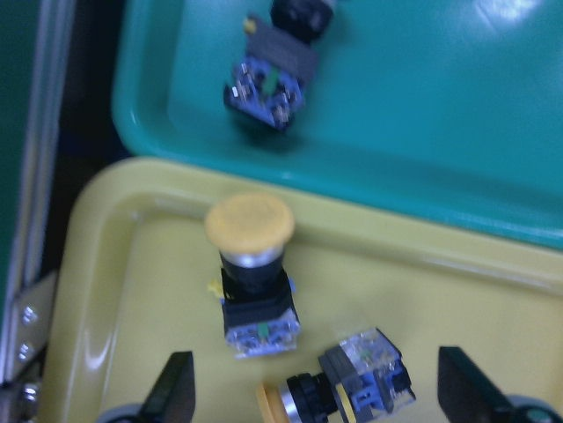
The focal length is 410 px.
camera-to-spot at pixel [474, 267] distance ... 22.5 centimeters.
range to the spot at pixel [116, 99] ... 18.2 centimeters.
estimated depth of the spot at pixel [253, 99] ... 19.1 centimeters.
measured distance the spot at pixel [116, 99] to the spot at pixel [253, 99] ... 6.1 centimeters.
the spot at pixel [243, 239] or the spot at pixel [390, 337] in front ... The spot at pixel [243, 239].
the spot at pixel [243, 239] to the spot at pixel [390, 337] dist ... 13.1 centimeters.
